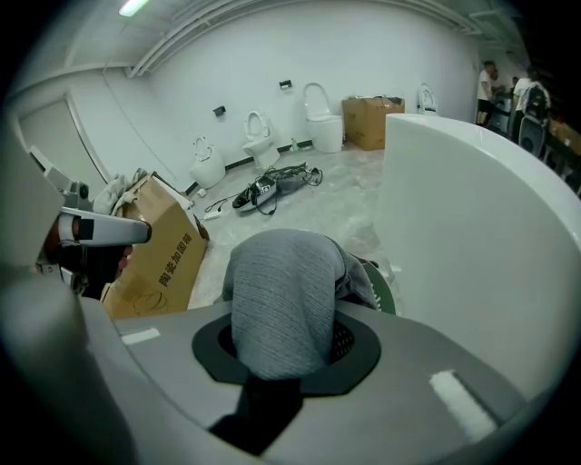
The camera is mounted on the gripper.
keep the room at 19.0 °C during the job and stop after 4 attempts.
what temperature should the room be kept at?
it should be kept at 19.0 °C.
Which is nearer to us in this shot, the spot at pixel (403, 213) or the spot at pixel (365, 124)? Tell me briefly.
The spot at pixel (403, 213), it seems.
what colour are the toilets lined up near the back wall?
white
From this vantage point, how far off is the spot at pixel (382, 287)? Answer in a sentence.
Its depth is about 25.6 centimeters.
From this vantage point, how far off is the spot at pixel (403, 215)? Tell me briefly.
Maybe 39.9 centimeters.
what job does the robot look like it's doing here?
it seems to be handling a piece of grey fabric in a room with toilets, though the exact job isn't clear.
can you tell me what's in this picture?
a fisheye view of a pale room with several white toilets near the wall, cardboard boxes, a pile of dark cables on the floor, people off to the right and grey fabric up close in the middle.
